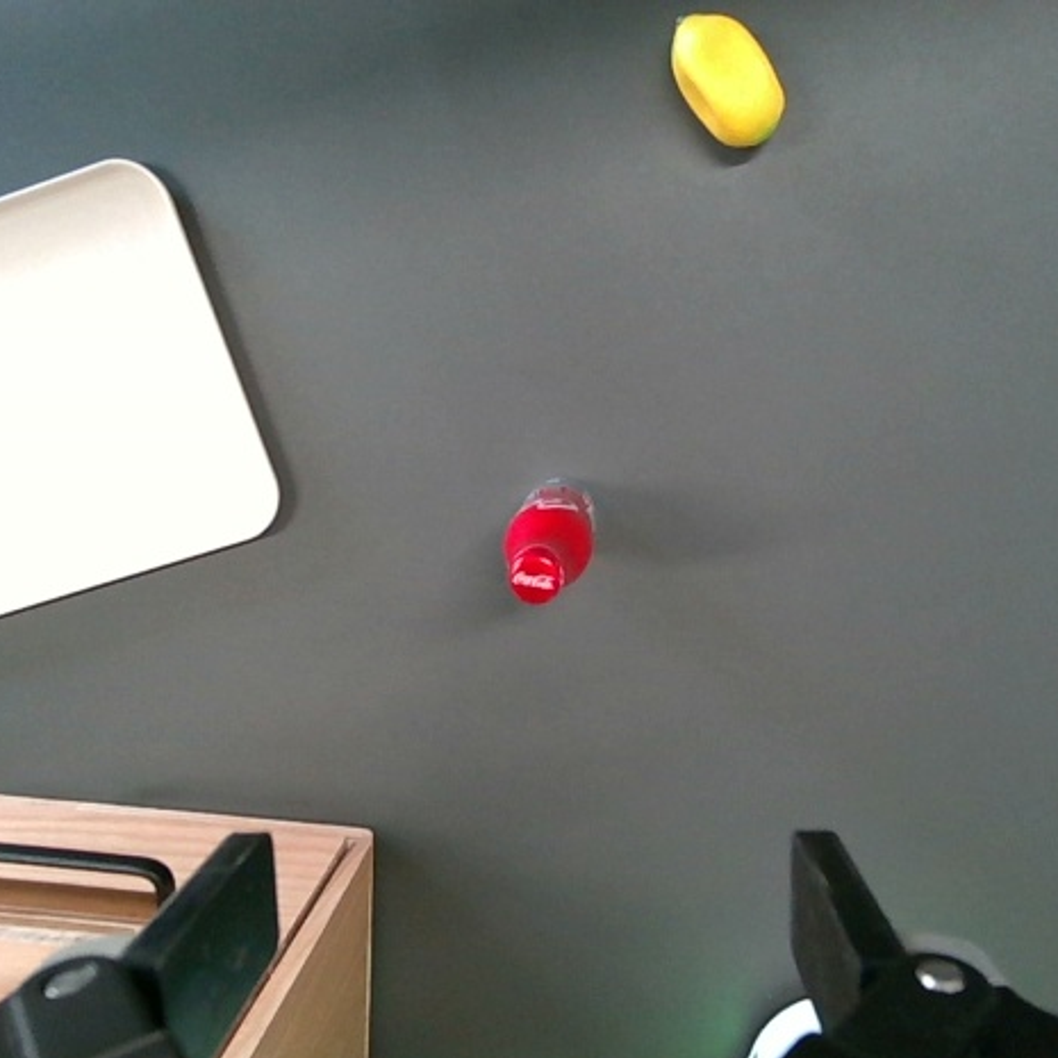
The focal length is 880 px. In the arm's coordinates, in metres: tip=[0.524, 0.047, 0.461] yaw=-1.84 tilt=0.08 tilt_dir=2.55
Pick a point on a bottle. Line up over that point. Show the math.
Bottle: at (551, 533)
Going straight down, the gripper lands at: (585, 485)
Gap right in the image ≈ -0.017 m
Gap up in the image ≈ -0.011 m
Image right, in the arm's axes = (cos(yaw), sin(yaw)) = (cos(-1.84), sin(-1.84)) = (-0.266, -0.964)
Image up, in the arm's axes = (-sin(yaw), cos(yaw)) = (0.964, -0.266)
Move = gap right · image right + gap up · image up = -0.017 · (-0.266, -0.964) + (-0.011) · (0.964, -0.266) = (-0.006, 0.019) m
Goal = tip + move = (0.524, 0.047) + (-0.006, 0.019) = (0.518, 0.066) m
Distance to move = √((-0.006)² + 0.019²) = 0.01992 m
Lined up to begin with (within 0.02 m)? 0.01992 < 0.02, so yes
